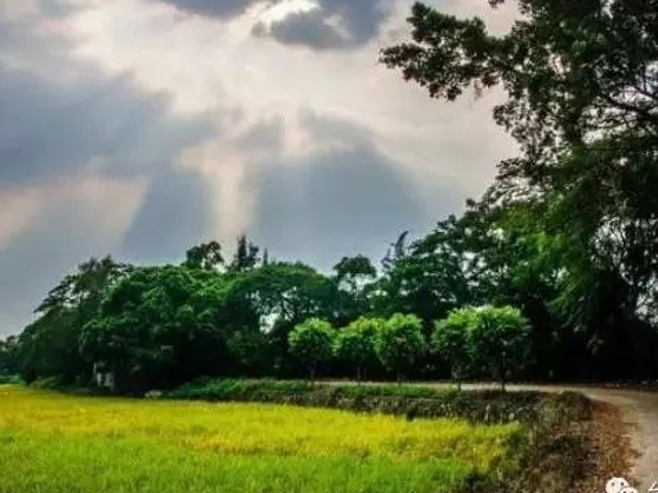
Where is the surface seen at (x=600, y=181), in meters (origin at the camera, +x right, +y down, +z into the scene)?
(4.34, -1.04, 11.57)

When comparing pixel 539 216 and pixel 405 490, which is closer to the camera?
pixel 405 490

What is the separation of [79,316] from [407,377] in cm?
2316

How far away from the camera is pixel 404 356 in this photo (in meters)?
24.3

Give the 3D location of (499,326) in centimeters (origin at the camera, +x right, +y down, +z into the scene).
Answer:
(459, 216, 1945)

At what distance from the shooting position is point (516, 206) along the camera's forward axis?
13.4 metres

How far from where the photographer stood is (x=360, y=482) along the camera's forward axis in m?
8.36

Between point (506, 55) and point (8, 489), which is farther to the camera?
point (506, 55)

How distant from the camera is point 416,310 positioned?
32.2 metres

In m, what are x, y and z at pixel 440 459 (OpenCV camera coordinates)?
(1.65, 3.16, 10.74)

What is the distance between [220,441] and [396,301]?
2023 centimetres

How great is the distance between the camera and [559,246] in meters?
16.4

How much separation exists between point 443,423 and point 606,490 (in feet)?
29.4

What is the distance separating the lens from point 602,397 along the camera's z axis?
16.7m

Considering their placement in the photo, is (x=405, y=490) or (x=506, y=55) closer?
(x=405, y=490)

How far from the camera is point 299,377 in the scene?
108 feet

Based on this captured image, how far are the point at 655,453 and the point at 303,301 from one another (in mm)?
30264

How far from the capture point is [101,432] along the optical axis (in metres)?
15.1

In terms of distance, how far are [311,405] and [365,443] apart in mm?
11111

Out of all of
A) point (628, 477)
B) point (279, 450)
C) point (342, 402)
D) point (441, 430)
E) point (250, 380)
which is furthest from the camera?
point (250, 380)

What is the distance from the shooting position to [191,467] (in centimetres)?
976

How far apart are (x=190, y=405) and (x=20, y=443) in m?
11.6

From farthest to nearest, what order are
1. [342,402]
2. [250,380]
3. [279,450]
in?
[250,380], [342,402], [279,450]
